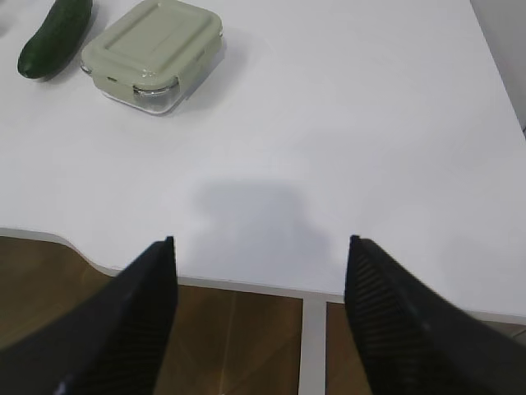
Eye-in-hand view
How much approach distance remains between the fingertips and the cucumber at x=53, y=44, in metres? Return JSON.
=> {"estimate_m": 0.359}
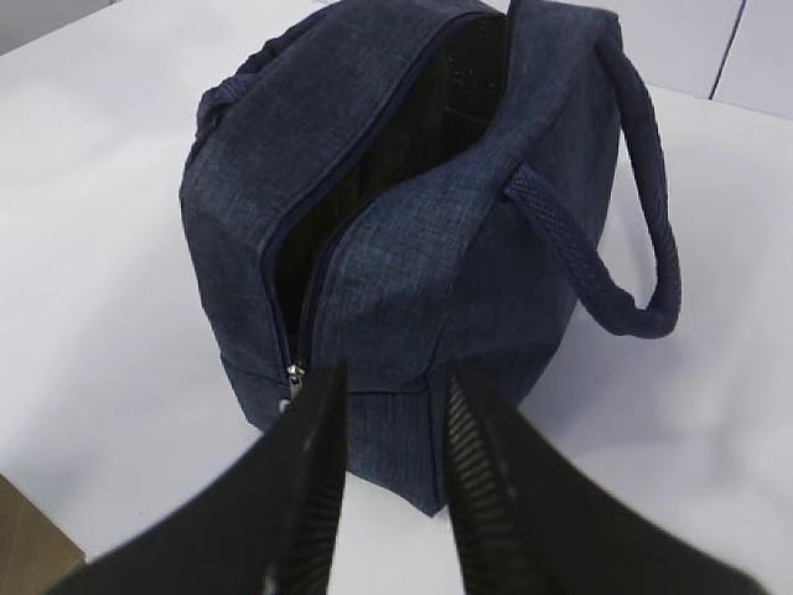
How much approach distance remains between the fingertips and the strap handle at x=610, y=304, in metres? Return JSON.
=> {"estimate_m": 0.103}
